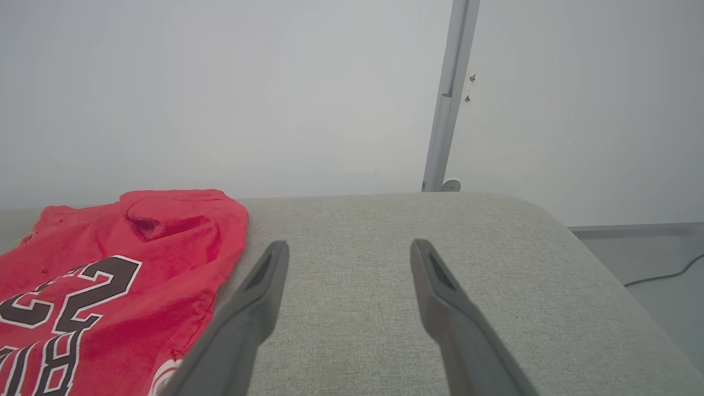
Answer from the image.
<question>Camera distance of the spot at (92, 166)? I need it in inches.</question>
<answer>About 20.7 inches</answer>
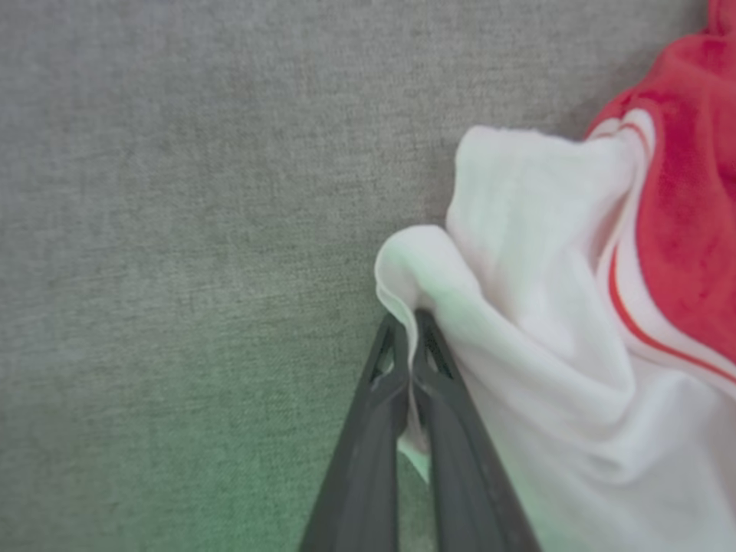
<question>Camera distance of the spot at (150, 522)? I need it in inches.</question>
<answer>About 4.0 inches</answer>
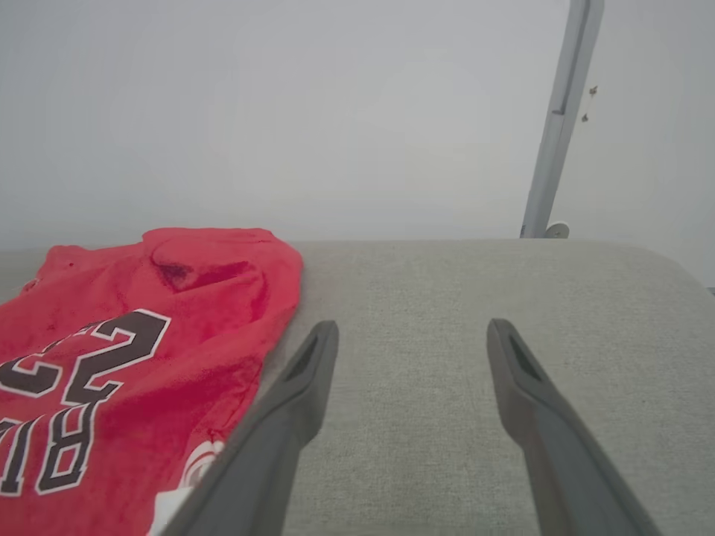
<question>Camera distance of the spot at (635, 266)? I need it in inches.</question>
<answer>About 14.7 inches</answer>
